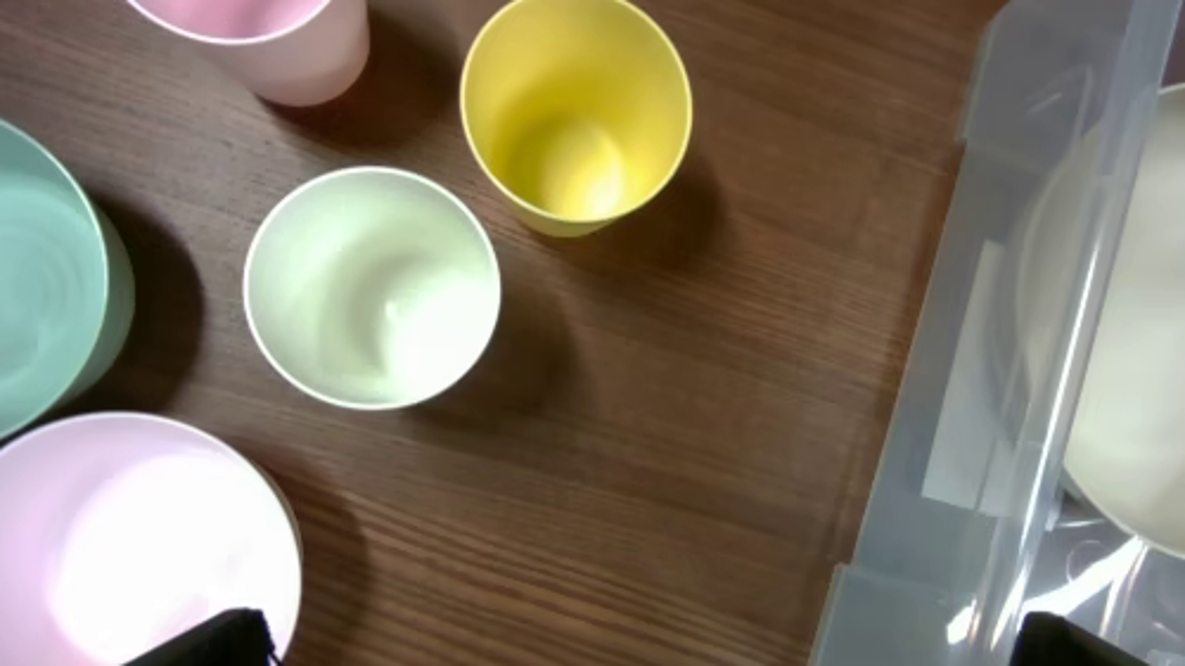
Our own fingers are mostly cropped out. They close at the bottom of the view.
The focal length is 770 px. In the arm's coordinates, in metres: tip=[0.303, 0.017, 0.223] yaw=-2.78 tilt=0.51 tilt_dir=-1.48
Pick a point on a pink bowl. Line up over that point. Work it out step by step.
Pink bowl: at (114, 532)
Going straight down, the gripper lands at: (560, 473)
Gap right in the picture ≈ -0.176 m
Gap up in the picture ≈ -0.023 m
Picture right, in the arm's axes = (cos(yaw), sin(yaw)) = (cos(-2.78), sin(-2.78)) = (-0.935, -0.354)
Picture up, in the arm's axes = (-sin(yaw), cos(yaw)) = (0.354, -0.935)
Move = gap right * picture right + gap up * picture up = -0.176 * (-0.935, -0.354) + (-0.023) * (0.354, -0.935) = (0.156, 0.084) m
Goal = tip + move = (0.303, 0.017) + (0.156, 0.084) = (0.459, 0.101) m
Distance to move = sqrt(0.156^2 + 0.084^2) = 0.177 m
Lined up before the move (within 0.02 m)? 0.177 >= 0.02, so no
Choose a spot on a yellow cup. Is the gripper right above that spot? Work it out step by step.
Yellow cup: at (574, 81)
Going straight down, the gripper lands at: (560, 473)
Gap right in the picture ≈ 0.002 m
Gap up in the picture ≈ 0.158 m
Picture right, in the arm's axes = (cos(yaw), sin(yaw)) = (cos(-2.78), sin(-2.78)) = (-0.935, -0.354)
Picture up, in the arm's axes = (-sin(yaw), cos(yaw)) = (0.354, -0.935)
Move = gap right * picture right + gap up * picture up = 0.002 * (-0.935, -0.354) + 0.158 * (0.354, -0.935) = (0.054, -0.148) m
Goal = tip + move = (0.303, 0.017) + (0.054, -0.148) = (0.357, -0.131) m
Distance to move = sqrt(0.054^2 + (-0.148)^2) = 0.158 m
Lined up (within 0.02 m)? 0.158 >= 0.02, so no
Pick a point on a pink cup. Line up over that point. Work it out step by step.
Pink cup: at (261, 3)
Going straight down, the gripper lands at: (560, 473)
Gap right in the picture ≈ -0.127 m
Gap up in the picture ≈ 0.193 m
Picture right, in the arm's axes = (cos(yaw), sin(yaw)) = (cos(-2.78), sin(-2.78)) = (-0.935, -0.354)
Picture up, in the arm's axes = (-sin(yaw), cos(yaw)) = (0.354, -0.935)
Move = gap right * picture right + gap up * picture up = -0.127 * (-0.935, -0.354) + 0.193 * (0.354, -0.935) = (0.187, -0.135) m
Goal = tip + move = (0.303, 0.017) + (0.187, -0.135) = (0.490, -0.118) m
Distance to move = sqrt(0.187^2 + (-0.135)^2) = 0.231 m
Lined up before the move (within 0.02 m)? 0.231 >= 0.02, so no
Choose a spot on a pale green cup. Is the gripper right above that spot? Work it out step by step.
Pale green cup: at (10, 278)
Going straight down, the gripper lands at: (560, 473)
Gap right in the picture ≈ -0.217 m
Gap up in the picture ≈ 0.077 m
Picture right, in the arm's axes = (cos(yaw), sin(yaw)) = (cos(-2.78), sin(-2.78)) = (-0.935, -0.354)
Picture up, in the arm's axes = (-sin(yaw), cos(yaw)) = (0.354, -0.935)
Move = gap right * picture right + gap up * picture up = -0.217 * (-0.935, -0.354) + 0.077 * (0.354, -0.935) = (0.230, 0.005) m
Goal = tip + move = (0.303, 0.017) + (0.230, 0.005) = (0.533, 0.022) m
Distance to move = sqrt(0.230^2 + 0.005^2) = 0.230 m
Lined up (within 0.02 m)? 0.230 >= 0.02, so no
